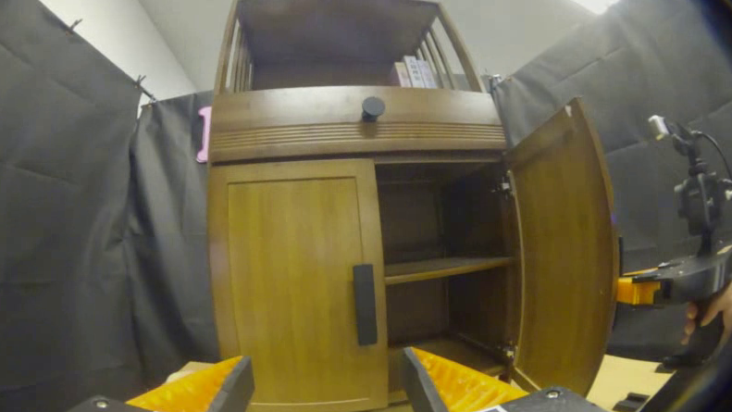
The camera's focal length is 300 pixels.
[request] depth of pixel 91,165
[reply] Pixel 91,165 lies at roughly 0.833 meters from the camera.
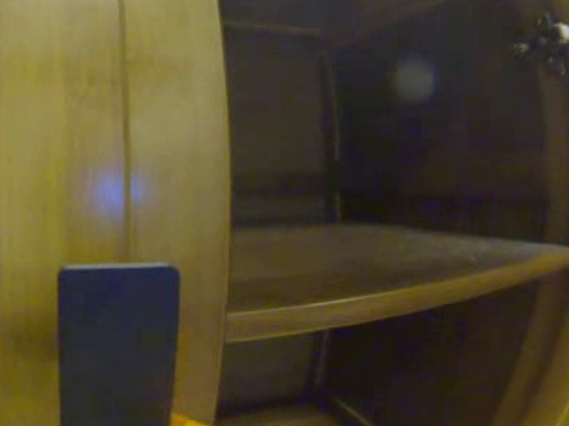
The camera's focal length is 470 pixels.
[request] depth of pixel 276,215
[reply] Pixel 276,215 lies at roughly 0.606 meters from the camera.
